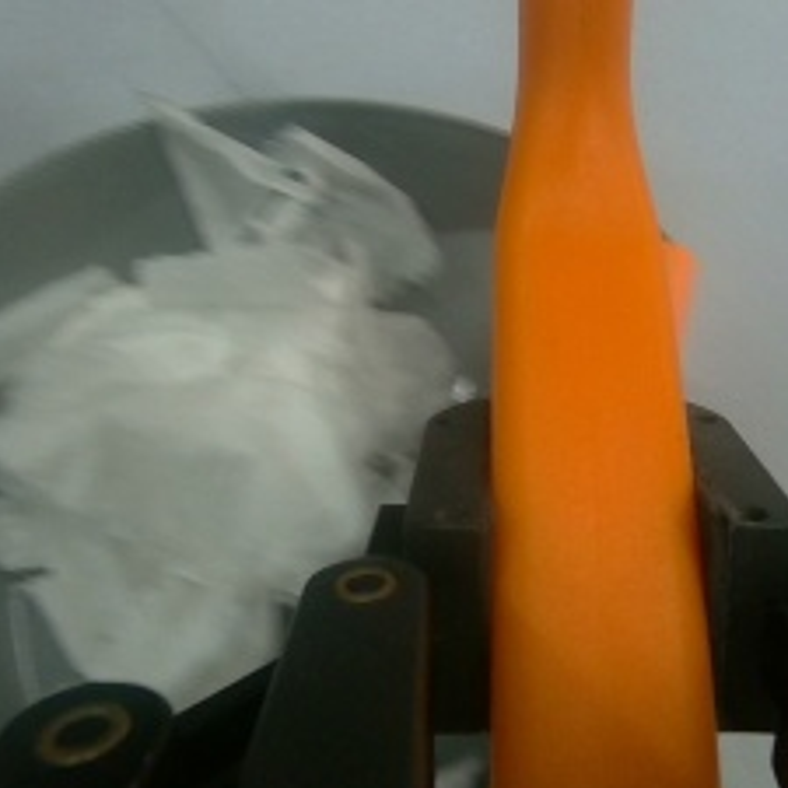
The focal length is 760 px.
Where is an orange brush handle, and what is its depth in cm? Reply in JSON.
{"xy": [604, 712], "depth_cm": 7.3}
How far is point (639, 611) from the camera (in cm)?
7.7
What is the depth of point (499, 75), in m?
0.22
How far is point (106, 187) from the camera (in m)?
0.16
